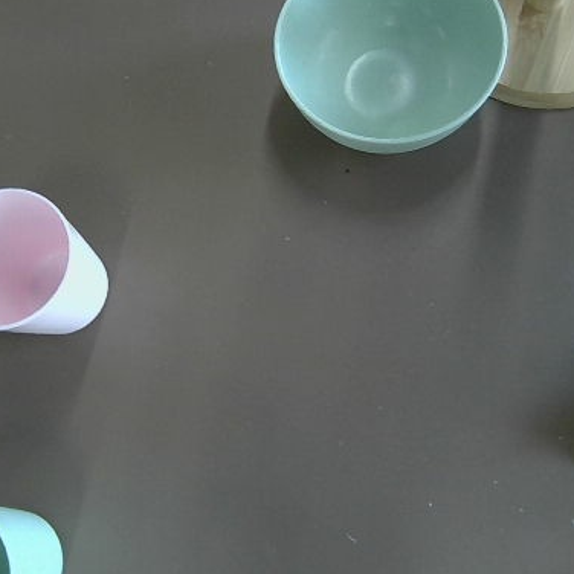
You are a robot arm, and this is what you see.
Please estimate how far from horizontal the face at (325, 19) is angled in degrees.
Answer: 63
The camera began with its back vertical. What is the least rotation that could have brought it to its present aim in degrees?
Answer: 76
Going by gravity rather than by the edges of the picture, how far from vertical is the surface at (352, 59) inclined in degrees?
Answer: 78
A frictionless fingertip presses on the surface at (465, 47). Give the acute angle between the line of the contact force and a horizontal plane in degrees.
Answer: 35
